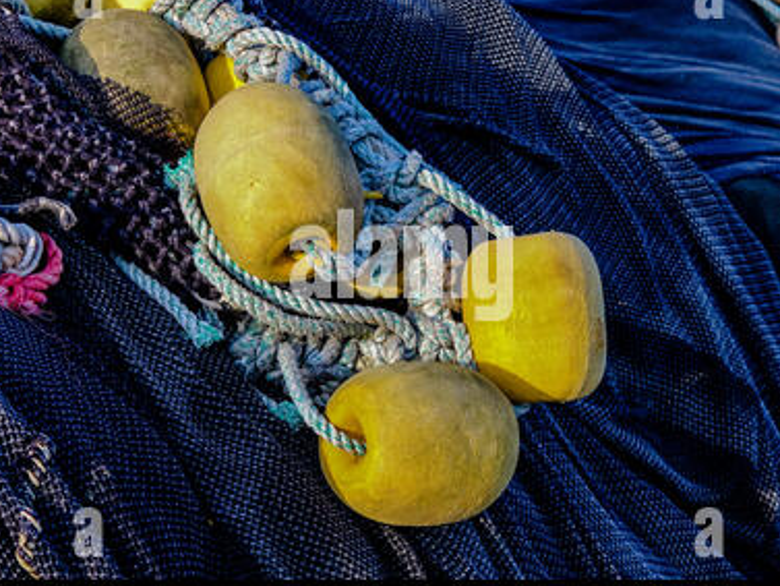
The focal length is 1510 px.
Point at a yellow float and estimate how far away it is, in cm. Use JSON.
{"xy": [274, 177], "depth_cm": 106.4}
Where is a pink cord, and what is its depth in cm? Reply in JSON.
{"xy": [25, 284], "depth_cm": 110.6}
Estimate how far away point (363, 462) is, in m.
1.05
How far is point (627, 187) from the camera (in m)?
1.47
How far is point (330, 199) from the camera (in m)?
1.07
